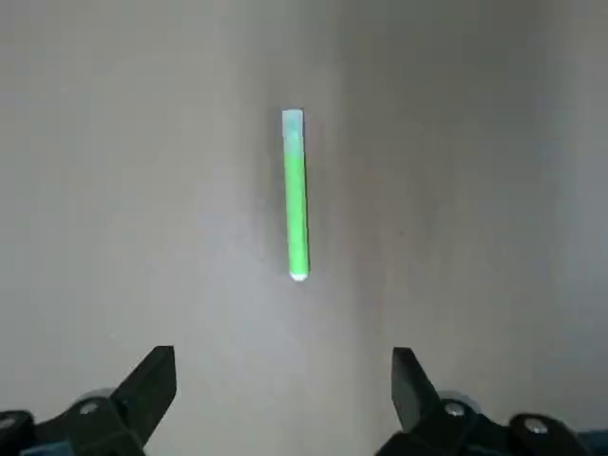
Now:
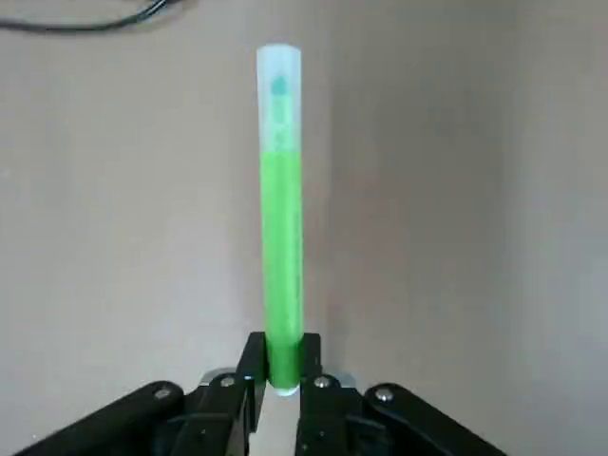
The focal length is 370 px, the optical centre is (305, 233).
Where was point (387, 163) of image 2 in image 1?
[470, 45]
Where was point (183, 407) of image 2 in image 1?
on the gripper
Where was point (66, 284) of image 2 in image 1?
[130, 207]
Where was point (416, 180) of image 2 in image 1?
[505, 63]
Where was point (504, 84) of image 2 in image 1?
out of view
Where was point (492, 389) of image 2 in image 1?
[582, 291]
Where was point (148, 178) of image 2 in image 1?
[203, 84]
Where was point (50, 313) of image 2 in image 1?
[118, 237]
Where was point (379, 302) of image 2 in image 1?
[461, 205]
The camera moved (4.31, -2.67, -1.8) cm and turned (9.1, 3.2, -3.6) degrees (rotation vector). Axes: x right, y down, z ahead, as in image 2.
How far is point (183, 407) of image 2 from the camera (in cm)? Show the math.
Same point in image 1: it moves with the camera, so can't triangulate
Estimated depth ≈ 10.5 cm
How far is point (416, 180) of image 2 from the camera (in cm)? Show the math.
Same point in image 1: (505, 63)
Lens distortion: small
Without the rotation = (505, 63) rotated by (-9.1, -3.2, 3.6) degrees = (477, 144)
Disparity in x = 477 - 416 = 61 px
Pixels from centre = 477 - 305 = 172 px
Depth = (focal length * move right - pixels from centre * move ahead) / disparity = (370 * 4.31 - 172 * (-1.8)) / 61 = (1594.7 - (-309.6)) / 61 = 1904.3 / 61 = 31.2 cm
